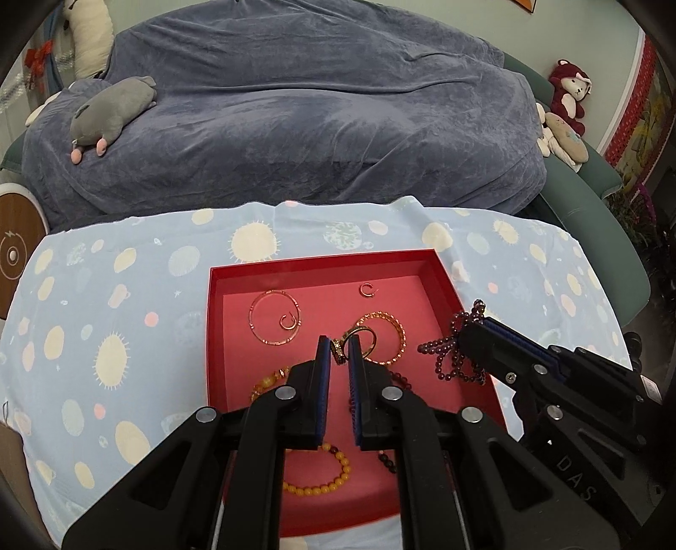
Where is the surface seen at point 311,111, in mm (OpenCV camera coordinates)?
(-84, -502, 687)

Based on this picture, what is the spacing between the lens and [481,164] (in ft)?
2.588

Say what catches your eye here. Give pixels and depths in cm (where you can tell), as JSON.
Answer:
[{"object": "large thin hoop", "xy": [275, 317]}, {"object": "yellow bead bracelet", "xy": [325, 487]}, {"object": "red box", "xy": [330, 267], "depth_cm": 26.6}, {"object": "pale blue spotted cloth", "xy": [127, 296], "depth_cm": 24.0}, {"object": "beaded gold bangle", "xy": [391, 339]}]

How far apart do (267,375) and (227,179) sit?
2.130 ft

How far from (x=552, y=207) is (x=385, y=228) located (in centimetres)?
102.4

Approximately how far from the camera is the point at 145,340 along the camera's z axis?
0.216m

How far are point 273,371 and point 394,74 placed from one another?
117.0cm

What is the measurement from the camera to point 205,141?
1.985ft

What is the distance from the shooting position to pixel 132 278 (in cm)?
25.4

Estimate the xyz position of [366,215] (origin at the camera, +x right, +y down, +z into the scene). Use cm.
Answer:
(4.1, -8.7, 36.9)

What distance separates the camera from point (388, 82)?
2.831ft

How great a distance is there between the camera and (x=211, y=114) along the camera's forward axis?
2.164 ft

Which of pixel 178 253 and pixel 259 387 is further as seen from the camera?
pixel 178 253

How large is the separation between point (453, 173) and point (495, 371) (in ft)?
2.843

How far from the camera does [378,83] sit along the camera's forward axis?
33.83 inches

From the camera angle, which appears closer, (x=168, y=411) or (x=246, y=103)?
(x=168, y=411)

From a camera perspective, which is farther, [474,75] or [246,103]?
[474,75]

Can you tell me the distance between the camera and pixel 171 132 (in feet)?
1.923
